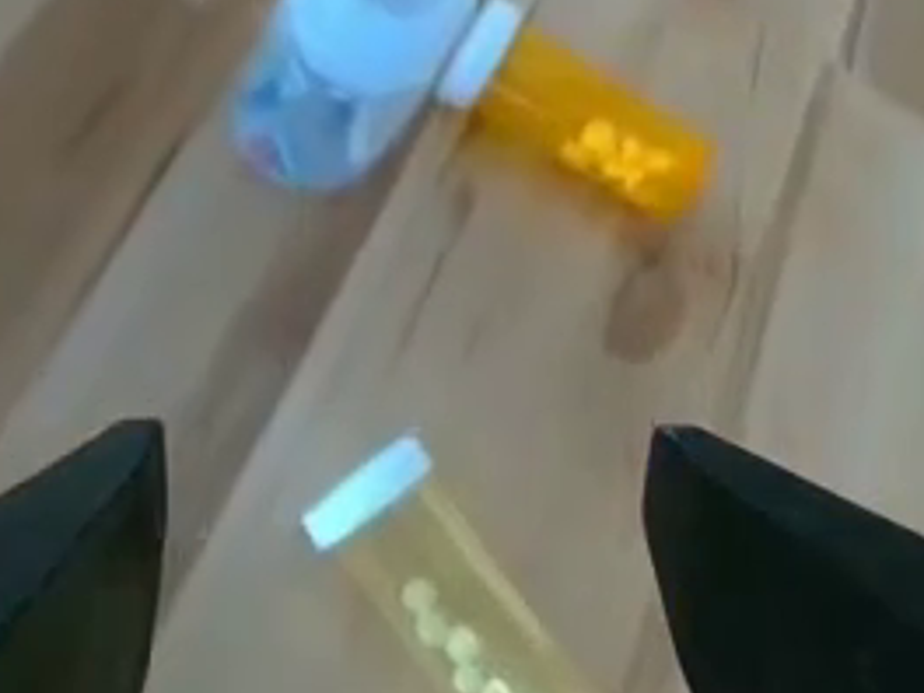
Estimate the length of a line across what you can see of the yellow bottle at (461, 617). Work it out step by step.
True span ≈ 2.4 cm
Edge pixels: (410, 653), (508, 585)
Span in the image = √((508 − 410)² + (653 − 585)²) = 119 px
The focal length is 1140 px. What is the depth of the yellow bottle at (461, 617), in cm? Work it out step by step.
Distance = focal length × true span / span in the image = 1140 × 2.4 / 119 = 23.0 cm
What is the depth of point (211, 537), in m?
0.22
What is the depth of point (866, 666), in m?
0.07
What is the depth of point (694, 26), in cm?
30.2
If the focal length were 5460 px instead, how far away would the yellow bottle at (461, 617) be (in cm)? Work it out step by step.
Distance = focal length × true span / span in the image = 5460 × 2.4 / 119 = 110.1 cm
